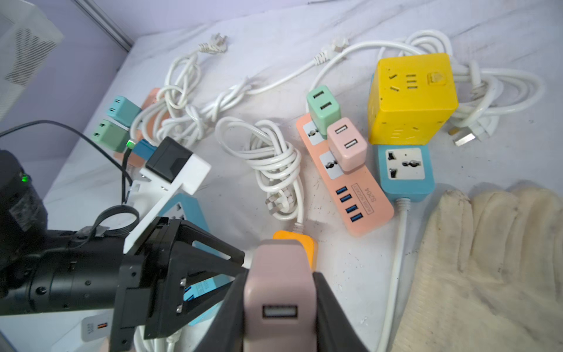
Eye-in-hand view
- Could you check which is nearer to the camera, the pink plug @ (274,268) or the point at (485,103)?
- The pink plug @ (274,268).
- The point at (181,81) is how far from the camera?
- 15.3 in.
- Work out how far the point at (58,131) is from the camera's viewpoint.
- 20.9 in.
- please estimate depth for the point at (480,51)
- 10.3 in.
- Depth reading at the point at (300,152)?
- 11.6 in.
